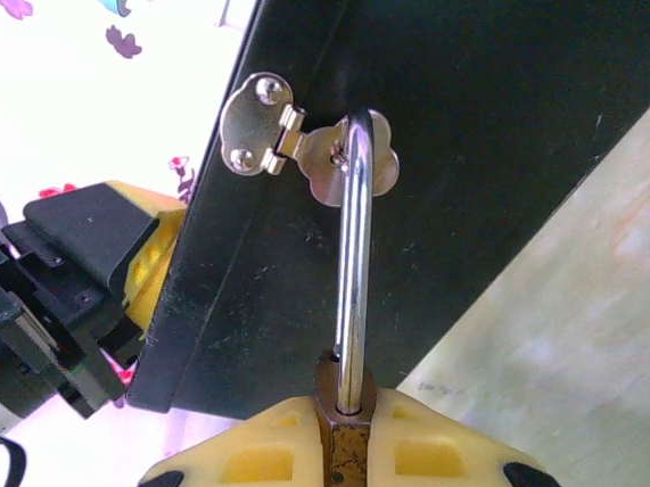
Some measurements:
Operator: Who is nearer to the camera, the spot at (70,471) or the spot at (498,355)?
Robot: the spot at (498,355)
Operator: Tell me the distance from the viewpoint to the spot at (57,209). I need it in metres.
Robot: 0.181 metres
Operator: The spot at (451,470) and the spot at (229,472): distance? I need it in metres.
Robot: 0.033 metres
Operator: Estimate the distance that separates the spot at (70,471) and the spot at (623,76). I need it in metres.
Robot: 0.755 metres
